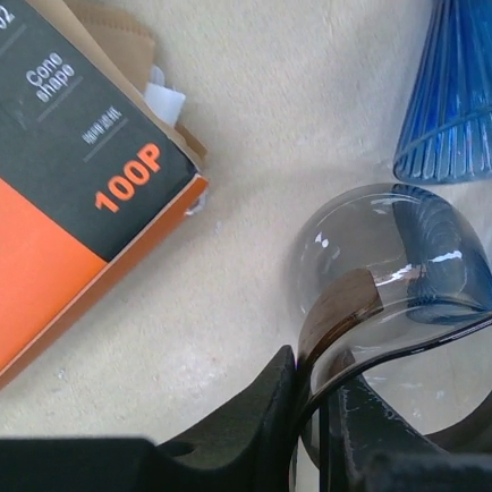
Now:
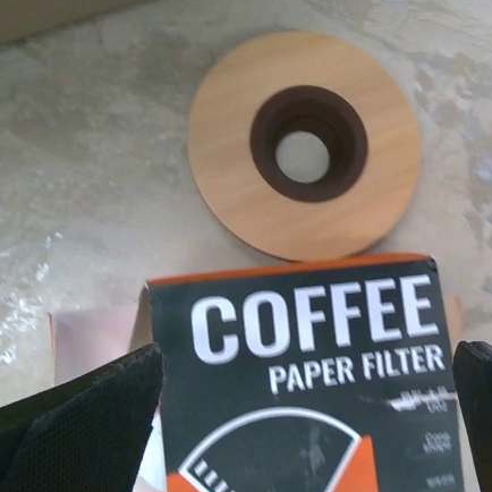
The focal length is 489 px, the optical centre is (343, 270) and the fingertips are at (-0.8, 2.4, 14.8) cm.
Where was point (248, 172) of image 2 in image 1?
out of view
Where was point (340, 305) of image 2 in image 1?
out of view
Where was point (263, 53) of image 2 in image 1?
out of view
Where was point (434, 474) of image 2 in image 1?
[88, 123]
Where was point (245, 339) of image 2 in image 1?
out of view
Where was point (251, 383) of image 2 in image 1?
out of view
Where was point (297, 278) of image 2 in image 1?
out of view
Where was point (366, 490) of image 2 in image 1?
[3, 202]
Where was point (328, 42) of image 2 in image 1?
out of view
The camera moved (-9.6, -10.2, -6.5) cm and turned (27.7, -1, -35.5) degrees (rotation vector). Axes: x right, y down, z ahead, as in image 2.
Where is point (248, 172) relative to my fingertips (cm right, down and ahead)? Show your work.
In image 1: out of view, so can't triangulate
Estimated depth ≈ 23.8 cm
Right of the camera = (x - centre x) × depth / focal length = (248 - 343) × 23.8 / 489 = -4.6 cm
Down from the camera = (y - centre y) × depth / focal length = (172 - 270) × 23.8 / 489 = -4.8 cm
Offset = (right, down, depth) - fingertips = (-4.6, -4.8, 23.8) - (-0.8, 2.4, 14.8) = (-3.8, -7.2, 9.0) cm
Would the fingertips close on that exact spot? no
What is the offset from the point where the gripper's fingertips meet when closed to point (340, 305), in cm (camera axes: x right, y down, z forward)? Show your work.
In image 1: out of view, so can't triangulate
Estimated depth ≈ 21.7 cm
Right of the camera = (x - centre x) × depth / focal length = (340 - 343) × 21.7 / 489 = -0.1 cm
Down from the camera = (y - centre y) × depth / focal length = (305 - 270) × 21.7 / 489 = 1.6 cm
Offset = (right, down, depth) - fingertips = (-0.1, 1.6, 21.7) - (-0.8, 2.4, 14.8) = (0.7, -0.8, 6.9) cm
Would the fingertips close on that exact spot? no
